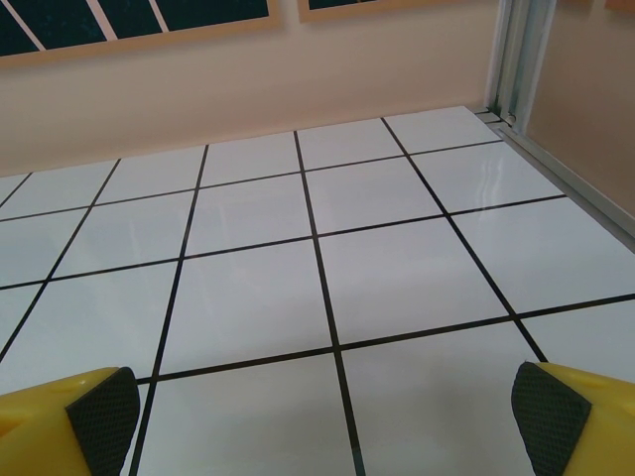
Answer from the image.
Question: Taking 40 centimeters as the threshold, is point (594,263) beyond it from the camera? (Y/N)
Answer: N

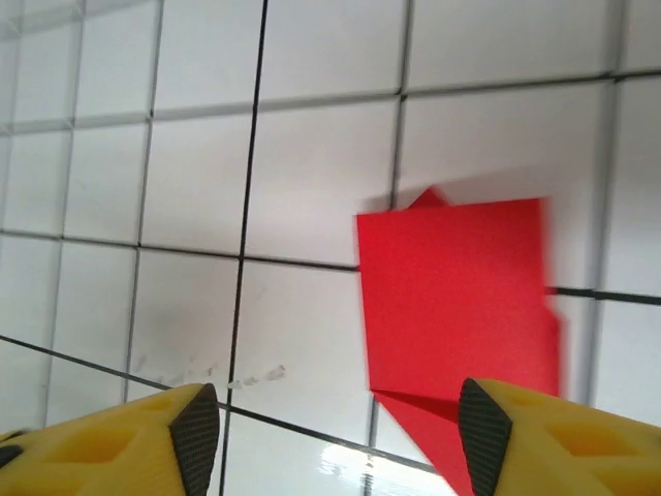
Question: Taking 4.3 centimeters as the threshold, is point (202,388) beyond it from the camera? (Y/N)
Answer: Y

